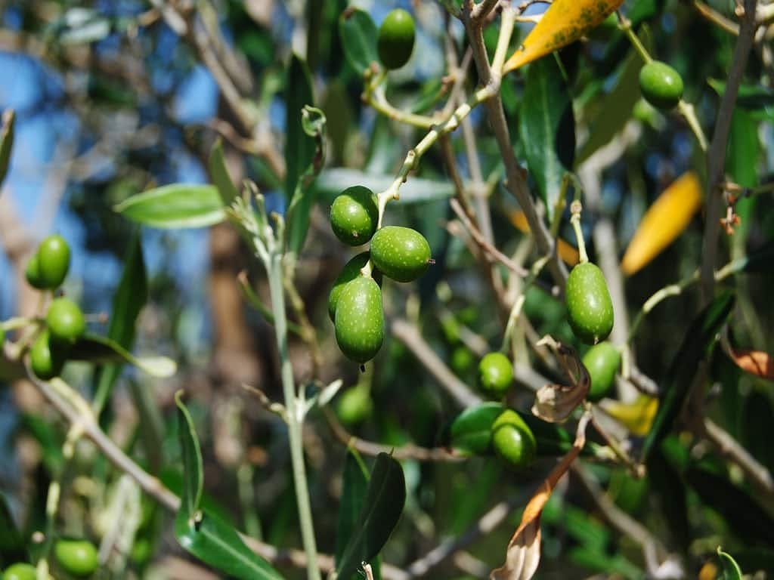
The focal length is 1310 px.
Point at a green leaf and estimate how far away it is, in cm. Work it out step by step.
Pixel: (297, 150)
Edges: (297, 252), (298, 57)
Size in pixels = sqrt((298 - 297)**2 + (252 - 57)**2) = 195 px
Real size ~ 5.2 cm
Depth = focal length * real size / size in pixels = 1310 * 5.2 / 195 = 34.9 cm
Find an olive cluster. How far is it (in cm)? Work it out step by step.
Pixel: (365, 283)
Edges: (359, 362), (375, 195)
Size in pixels = sqrt((375 - 359)**2 + (362 - 195)**2) = 168 px
Real size ~ 3.3 cm
Depth = focal length * real size / size in pixels = 1310 * 3.3 / 168 = 25.7 cm
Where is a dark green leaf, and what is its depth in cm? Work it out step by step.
Pixel: (124, 314)
Edges: (100, 408), (137, 232)
Size in pixels = sqrt((137 - 100)**2 + (408 - 232)**2) = 180 px
Real size ~ 5.2 cm
Depth = focal length * real size / size in pixels = 1310 * 5.2 / 180 = 37.8 cm
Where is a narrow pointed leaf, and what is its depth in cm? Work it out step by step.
Pixel: (687, 366)
Edges: (642, 459), (726, 292)
Size in pixels = sqrt((726 - 642)**2 + (459 - 292)**2) = 187 px
Real size ~ 4.6 cm
Depth = focal length * real size / size in pixels = 1310 * 4.6 / 187 = 32.2 cm
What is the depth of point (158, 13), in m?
0.468
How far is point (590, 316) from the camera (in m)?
0.270
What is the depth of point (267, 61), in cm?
53.3
